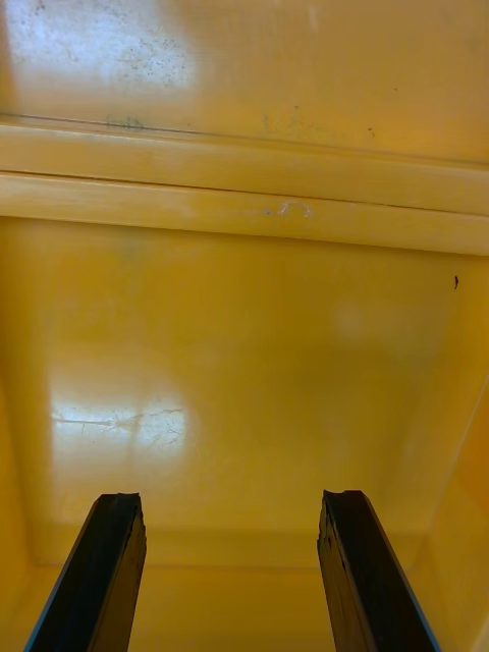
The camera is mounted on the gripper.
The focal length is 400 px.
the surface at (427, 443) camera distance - 27.1 centimetres
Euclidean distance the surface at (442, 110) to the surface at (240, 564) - 33.0 centimetres
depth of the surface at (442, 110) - 19.4 centimetres
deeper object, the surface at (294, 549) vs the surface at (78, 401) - the surface at (294, 549)
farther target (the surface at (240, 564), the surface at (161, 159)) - the surface at (240, 564)
